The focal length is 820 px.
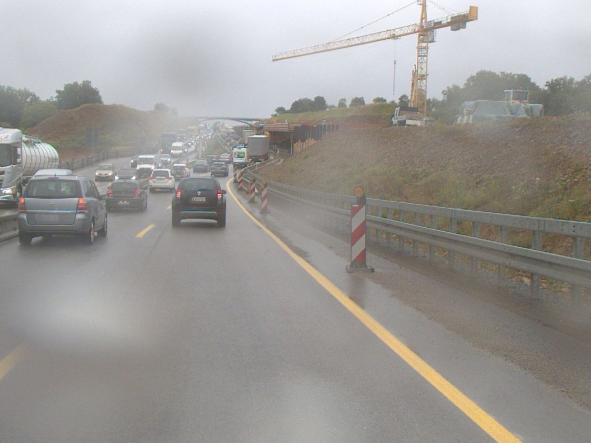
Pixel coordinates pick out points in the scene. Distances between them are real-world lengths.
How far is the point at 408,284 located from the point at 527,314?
4658 mm

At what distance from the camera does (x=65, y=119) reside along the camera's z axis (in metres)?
18.3

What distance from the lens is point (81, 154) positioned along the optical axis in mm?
18419

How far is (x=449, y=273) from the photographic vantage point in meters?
15.1

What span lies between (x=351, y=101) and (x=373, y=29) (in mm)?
1283

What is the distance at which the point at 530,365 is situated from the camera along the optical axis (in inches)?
296

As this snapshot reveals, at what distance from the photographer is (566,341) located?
8678 millimetres

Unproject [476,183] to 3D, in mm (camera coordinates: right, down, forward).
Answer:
(7406, -1514, 34435)

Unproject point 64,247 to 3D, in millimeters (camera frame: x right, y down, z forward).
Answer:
(-5294, 570, 18649)

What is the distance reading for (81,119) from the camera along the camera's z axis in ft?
60.7

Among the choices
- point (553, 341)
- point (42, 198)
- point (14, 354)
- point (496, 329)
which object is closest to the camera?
point (14, 354)

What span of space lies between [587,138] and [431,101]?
1718 centimetres

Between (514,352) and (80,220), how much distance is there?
498 inches

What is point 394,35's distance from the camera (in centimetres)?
1482

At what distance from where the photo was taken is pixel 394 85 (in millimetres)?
15007

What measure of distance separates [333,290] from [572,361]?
4.94 meters

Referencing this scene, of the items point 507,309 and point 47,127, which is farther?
point 47,127

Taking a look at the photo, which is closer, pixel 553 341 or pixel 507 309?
pixel 553 341

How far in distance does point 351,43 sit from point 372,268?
390 centimetres

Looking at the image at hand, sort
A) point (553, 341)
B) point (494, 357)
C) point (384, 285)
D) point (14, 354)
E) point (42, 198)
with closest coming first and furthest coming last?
1. point (14, 354)
2. point (494, 357)
3. point (553, 341)
4. point (384, 285)
5. point (42, 198)

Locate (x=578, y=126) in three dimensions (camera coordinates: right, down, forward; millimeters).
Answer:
(10885, -3489, 32473)

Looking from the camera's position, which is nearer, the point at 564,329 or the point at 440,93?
the point at 564,329

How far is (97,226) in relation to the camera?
1867 cm
